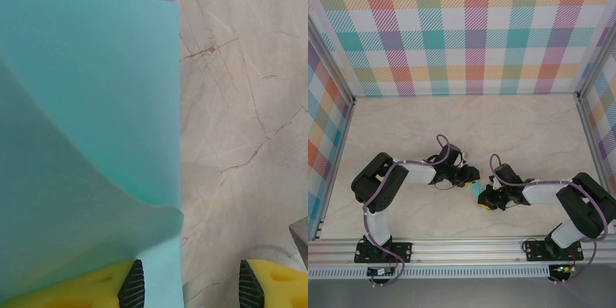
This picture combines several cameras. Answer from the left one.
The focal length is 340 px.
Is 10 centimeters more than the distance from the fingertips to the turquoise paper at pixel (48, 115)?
yes

